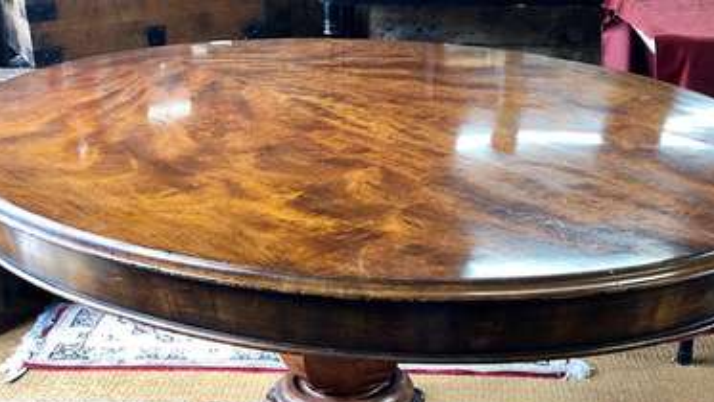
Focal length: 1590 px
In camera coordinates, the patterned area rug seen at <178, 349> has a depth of 129.8 inches.
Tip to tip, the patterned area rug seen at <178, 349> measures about 46.0 inches.
